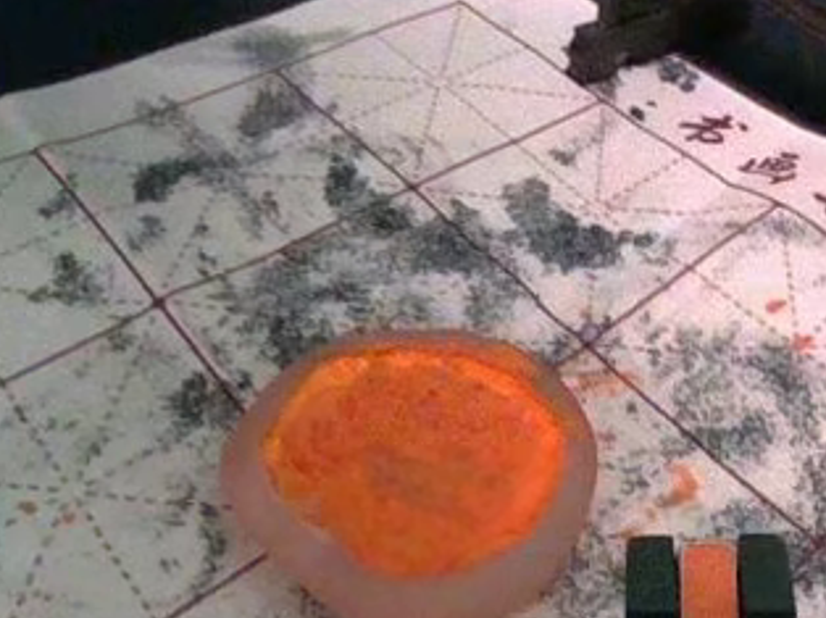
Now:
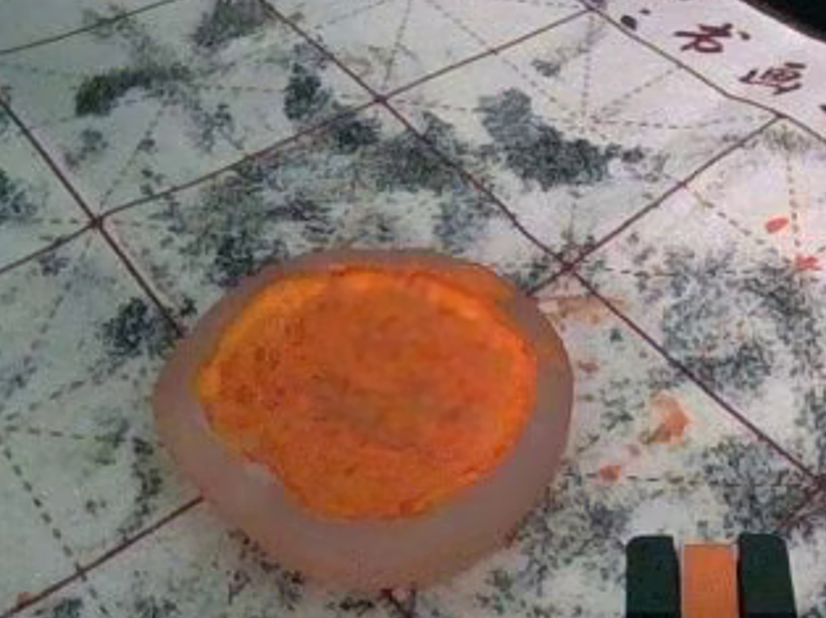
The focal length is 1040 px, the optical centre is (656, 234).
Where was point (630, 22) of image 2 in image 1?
[638, 114]
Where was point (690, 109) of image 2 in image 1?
[696, 196]
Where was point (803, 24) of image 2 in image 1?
[797, 117]
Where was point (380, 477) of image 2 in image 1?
[428, 538]
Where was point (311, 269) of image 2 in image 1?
[359, 348]
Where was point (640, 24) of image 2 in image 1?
[647, 116]
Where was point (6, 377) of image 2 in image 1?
[84, 446]
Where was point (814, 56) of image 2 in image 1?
[807, 147]
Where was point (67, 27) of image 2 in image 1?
[122, 118]
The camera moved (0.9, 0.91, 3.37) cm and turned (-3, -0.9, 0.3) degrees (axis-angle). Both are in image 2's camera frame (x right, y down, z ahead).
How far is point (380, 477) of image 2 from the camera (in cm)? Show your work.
Match in image 1: (428, 538)
Lens distortion: small
Corrected for the turn = (428, 538) rotated by (3, 0.9, -0.3) degrees = (449, 480)
Disparity in x = 449 − 380 = 69 px
Pixels from centre = 449 − 656 = -207 px
Depth = (focal length × move right − pixels from centre × move ahead) ÷ disparity = (1040 × 0.9 − (-207) × 3.37) ÷ 69 = (936 − (-697.59)) ÷ 69 = 1633.59 ÷ 69 = 23.7 cm
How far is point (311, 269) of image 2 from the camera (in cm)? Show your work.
Match in image 1: (359, 348)
Lens distortion: small
Corrected for the turn = (359, 348) rotated by (3, 0.9, -0.3) degrees = (378, 294)
Disparity in x = 378 − 311 = 67 px
Pixels from centre = 378 − 656 = -278 px
Depth = (focal length × move right − pixels from centre × move ahead) ÷ disparity = (1040 × 0.9 − (-278) × 3.37) ÷ 67 = (936 − (-936.86)) ÷ 67 = 1872.86 ÷ 67 = 28.0 cm
